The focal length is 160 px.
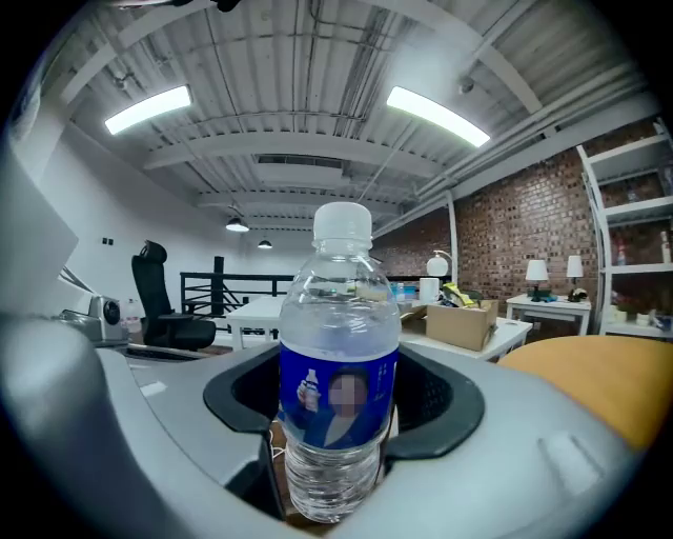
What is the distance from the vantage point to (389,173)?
2.789 meters

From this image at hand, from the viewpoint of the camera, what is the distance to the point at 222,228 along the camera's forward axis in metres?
4.478

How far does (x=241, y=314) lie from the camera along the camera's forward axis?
0.854 m

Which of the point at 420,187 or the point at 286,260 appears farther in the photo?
the point at 286,260

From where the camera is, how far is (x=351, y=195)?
3.859 metres

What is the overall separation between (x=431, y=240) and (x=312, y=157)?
2.838m

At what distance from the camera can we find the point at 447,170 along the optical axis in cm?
194.5

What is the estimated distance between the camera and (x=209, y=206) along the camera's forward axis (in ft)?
12.071

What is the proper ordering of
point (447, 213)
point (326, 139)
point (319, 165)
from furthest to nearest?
1. point (447, 213)
2. point (319, 165)
3. point (326, 139)

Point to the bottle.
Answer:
(338, 378)

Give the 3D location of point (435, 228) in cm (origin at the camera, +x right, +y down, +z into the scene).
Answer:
(202.5, -77.7, 297.0)

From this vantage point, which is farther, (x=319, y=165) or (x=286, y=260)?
(x=286, y=260)

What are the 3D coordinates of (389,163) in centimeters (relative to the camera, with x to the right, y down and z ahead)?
(77.8, -157.8, 213.3)

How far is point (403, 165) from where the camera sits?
219.0cm

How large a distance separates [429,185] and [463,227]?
943 millimetres

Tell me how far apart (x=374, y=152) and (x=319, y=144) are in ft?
2.732

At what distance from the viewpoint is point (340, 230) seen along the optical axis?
0.238 ft

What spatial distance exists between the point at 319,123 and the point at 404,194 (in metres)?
2.394
